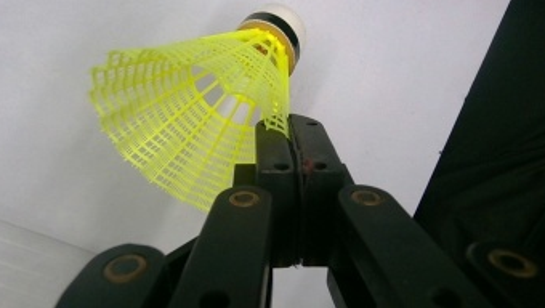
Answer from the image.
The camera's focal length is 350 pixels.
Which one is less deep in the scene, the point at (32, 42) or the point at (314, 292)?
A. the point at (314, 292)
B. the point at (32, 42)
B
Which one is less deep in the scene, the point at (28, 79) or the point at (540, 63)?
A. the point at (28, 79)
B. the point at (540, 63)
A
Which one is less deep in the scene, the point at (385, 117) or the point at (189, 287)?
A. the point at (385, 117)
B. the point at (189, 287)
B
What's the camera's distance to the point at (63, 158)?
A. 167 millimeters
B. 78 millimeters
A
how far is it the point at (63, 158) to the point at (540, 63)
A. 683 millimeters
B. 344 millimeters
B
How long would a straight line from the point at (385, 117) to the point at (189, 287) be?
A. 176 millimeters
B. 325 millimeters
A
